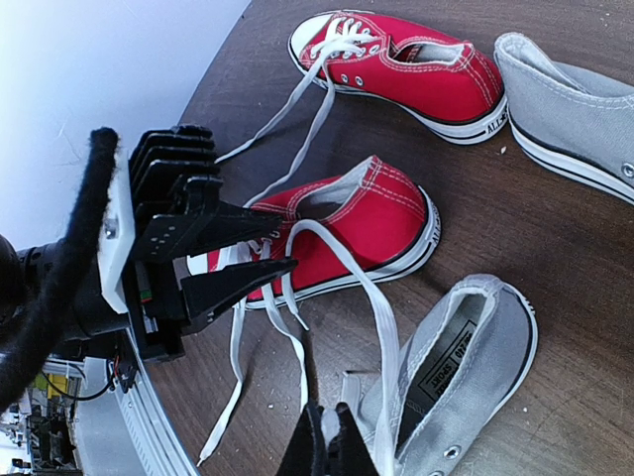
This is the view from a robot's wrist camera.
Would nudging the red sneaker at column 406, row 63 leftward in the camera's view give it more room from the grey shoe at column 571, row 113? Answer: yes
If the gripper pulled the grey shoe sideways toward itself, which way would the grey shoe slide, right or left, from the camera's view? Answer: left
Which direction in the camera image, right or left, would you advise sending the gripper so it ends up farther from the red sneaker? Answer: left
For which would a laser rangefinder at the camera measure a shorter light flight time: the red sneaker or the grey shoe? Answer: the grey shoe
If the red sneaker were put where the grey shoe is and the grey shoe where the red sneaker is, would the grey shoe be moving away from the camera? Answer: yes
